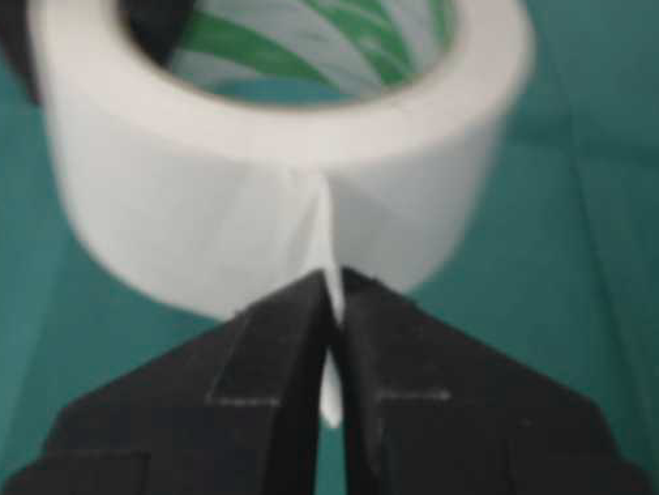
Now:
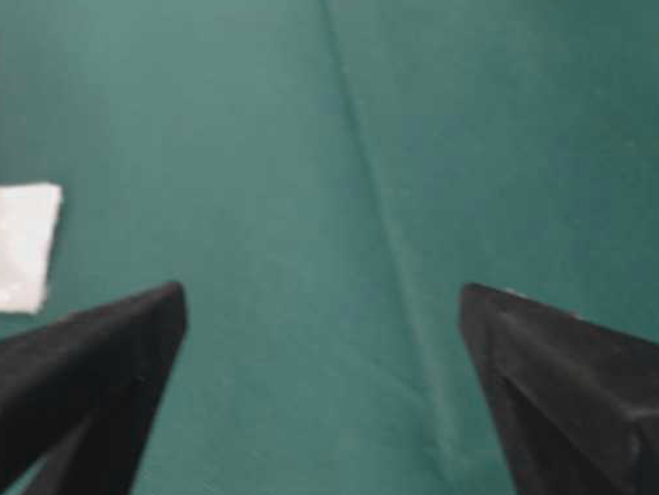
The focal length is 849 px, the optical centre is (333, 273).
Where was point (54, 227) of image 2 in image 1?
hidden
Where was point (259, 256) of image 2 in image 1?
hidden
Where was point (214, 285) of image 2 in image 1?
hidden
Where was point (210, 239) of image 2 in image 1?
hidden
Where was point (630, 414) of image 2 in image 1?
on the gripper
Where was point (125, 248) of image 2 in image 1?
hidden
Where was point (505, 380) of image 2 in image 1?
on the gripper
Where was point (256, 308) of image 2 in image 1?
hidden
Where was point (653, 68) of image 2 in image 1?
out of view
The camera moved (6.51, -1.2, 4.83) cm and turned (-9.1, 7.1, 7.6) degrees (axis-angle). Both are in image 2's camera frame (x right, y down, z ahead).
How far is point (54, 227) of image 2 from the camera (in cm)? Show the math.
Match in image 1: hidden, so can't triangulate
Estimated depth ≈ 30.9 cm
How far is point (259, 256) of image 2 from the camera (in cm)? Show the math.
Match in image 1: hidden, so can't triangulate
Estimated depth ≈ 31.0 cm
